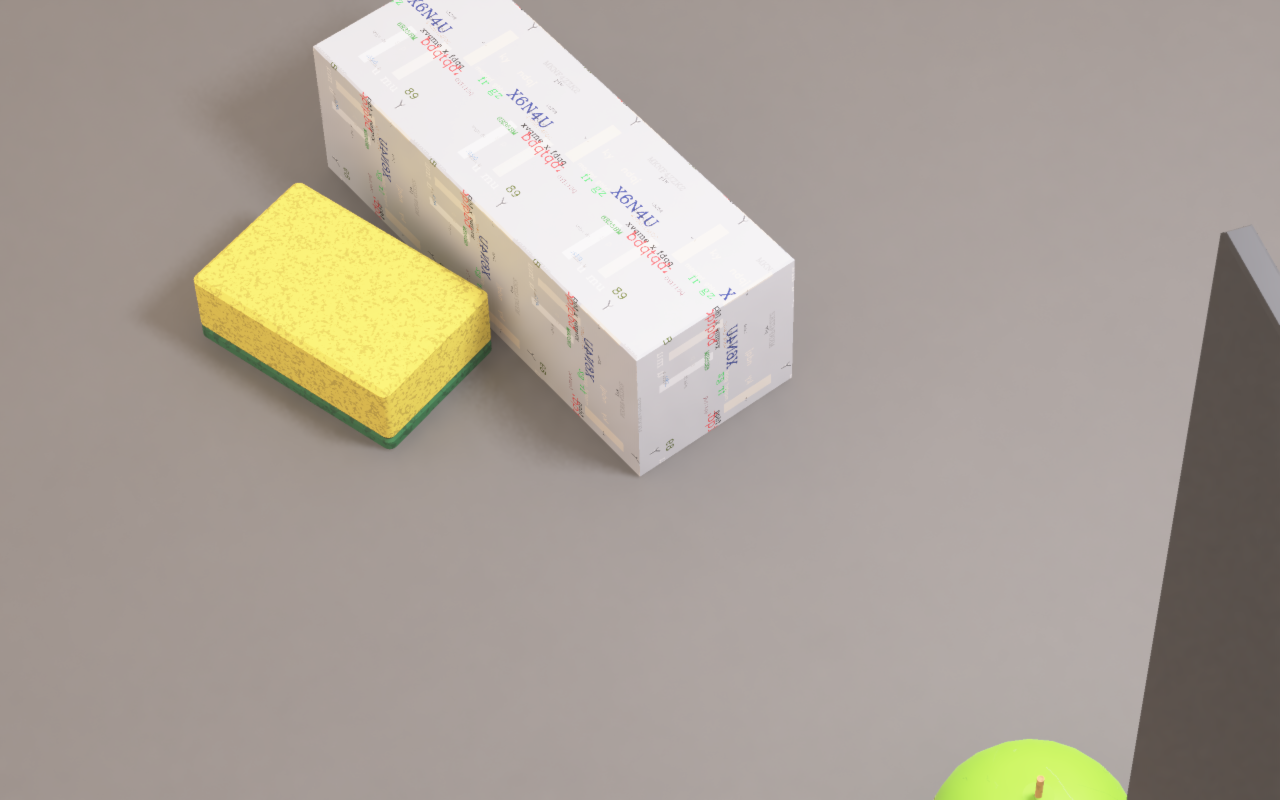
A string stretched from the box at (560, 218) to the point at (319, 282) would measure 0.10 m.
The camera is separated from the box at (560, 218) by 1.33 m.
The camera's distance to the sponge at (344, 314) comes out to 1.35 m.
